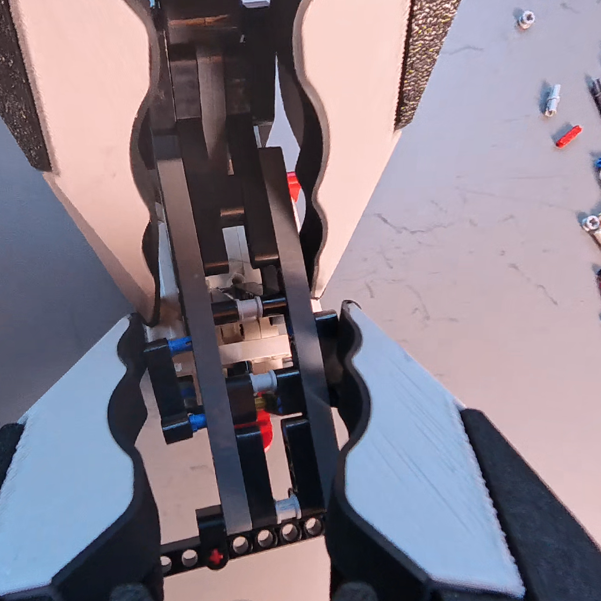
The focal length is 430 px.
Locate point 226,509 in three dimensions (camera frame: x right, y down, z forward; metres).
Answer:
(-0.023, 0.063, 0.119)

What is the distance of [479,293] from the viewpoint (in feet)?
0.784

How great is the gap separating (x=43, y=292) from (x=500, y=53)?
272 millimetres

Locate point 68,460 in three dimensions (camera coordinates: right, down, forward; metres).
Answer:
(-0.044, 0.030, 0.072)

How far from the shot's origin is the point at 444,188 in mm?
248

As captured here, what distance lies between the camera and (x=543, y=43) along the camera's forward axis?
0.285m

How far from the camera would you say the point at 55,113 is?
0.093m

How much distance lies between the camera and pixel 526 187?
0.261 m

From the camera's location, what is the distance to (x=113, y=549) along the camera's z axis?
5.8 cm

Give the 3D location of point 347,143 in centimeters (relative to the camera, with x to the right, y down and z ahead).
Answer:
(1.0, -3.8, 12.0)

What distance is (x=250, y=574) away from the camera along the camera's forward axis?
17.6 centimetres

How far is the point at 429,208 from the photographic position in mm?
244

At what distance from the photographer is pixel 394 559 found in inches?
2.44
